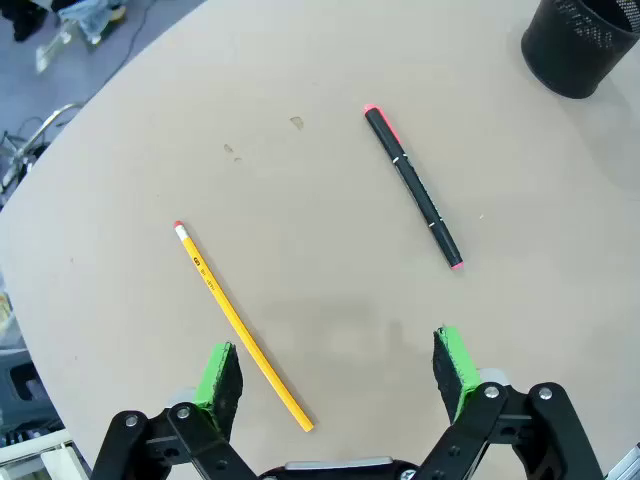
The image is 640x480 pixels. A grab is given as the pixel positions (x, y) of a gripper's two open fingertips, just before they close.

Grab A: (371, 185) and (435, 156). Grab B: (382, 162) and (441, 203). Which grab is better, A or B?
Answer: A

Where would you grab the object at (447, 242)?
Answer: [[381, 199], [441, 166]]

